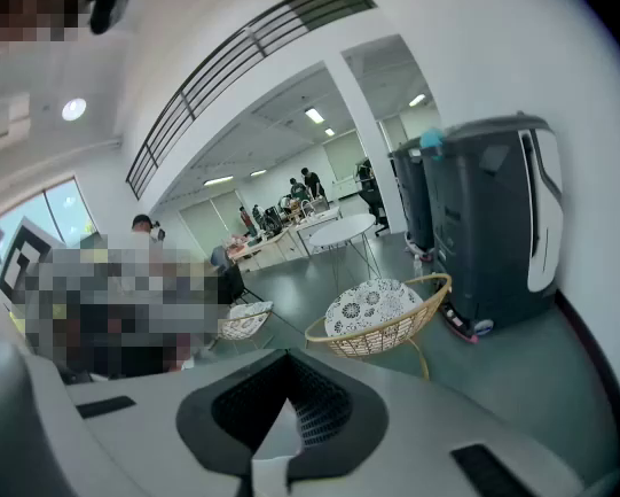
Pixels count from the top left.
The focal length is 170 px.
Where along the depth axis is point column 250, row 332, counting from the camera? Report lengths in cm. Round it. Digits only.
99
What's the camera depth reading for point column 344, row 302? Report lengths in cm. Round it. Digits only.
78
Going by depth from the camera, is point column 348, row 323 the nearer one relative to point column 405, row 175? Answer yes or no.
Yes
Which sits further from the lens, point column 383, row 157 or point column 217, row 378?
point column 383, row 157
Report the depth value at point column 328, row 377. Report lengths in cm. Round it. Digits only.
7
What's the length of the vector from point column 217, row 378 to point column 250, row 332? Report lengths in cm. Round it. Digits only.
110
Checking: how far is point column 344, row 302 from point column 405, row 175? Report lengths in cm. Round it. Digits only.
113
